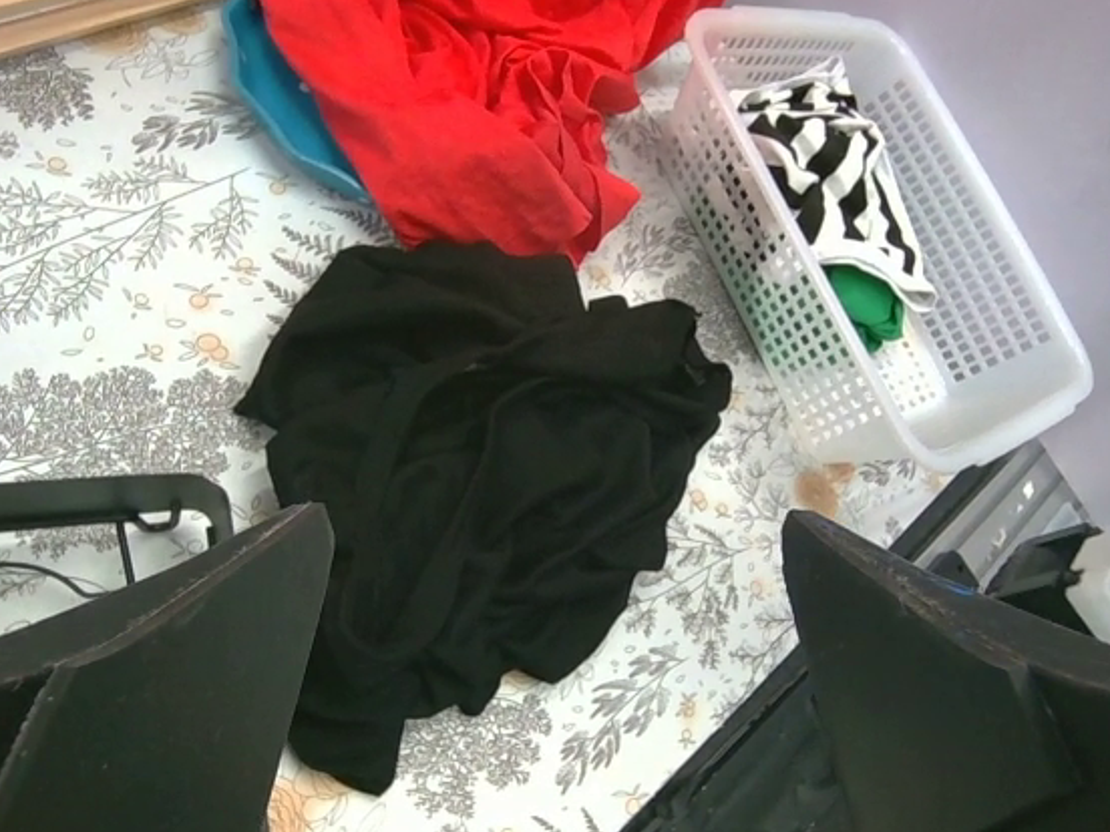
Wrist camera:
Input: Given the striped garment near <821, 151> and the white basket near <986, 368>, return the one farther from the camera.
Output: the white basket
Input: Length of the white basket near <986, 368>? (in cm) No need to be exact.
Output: approx. 35 centimeters
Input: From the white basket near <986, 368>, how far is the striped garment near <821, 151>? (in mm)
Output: approx. 242 millimeters
